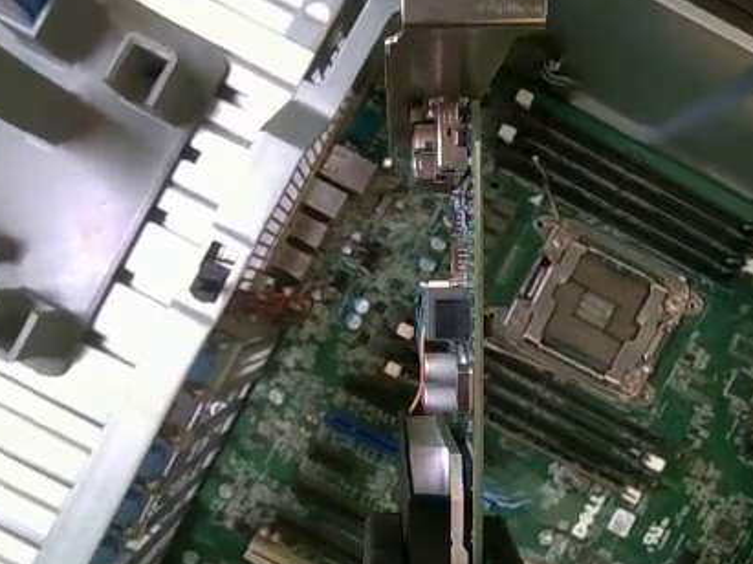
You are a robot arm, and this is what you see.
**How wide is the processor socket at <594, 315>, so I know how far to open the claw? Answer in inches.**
Around 3.2 inches, I'd say.

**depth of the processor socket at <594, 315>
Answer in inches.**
I'd estimate 15.2 inches.

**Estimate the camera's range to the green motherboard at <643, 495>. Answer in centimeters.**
I'd say 39.0 centimeters.

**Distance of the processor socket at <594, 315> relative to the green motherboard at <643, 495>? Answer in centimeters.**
Estimated: 10.1 centimeters.

